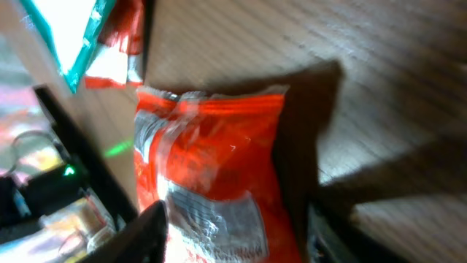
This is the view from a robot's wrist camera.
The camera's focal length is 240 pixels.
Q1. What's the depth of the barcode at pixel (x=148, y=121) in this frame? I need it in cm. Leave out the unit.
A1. 11.2

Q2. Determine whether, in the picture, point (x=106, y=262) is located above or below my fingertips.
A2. below

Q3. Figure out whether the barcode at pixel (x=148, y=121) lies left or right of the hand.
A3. left

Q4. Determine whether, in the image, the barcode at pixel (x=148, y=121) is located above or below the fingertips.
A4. above

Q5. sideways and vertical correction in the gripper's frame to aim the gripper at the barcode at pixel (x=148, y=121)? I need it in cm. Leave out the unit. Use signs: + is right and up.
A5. -3.9, 2.8

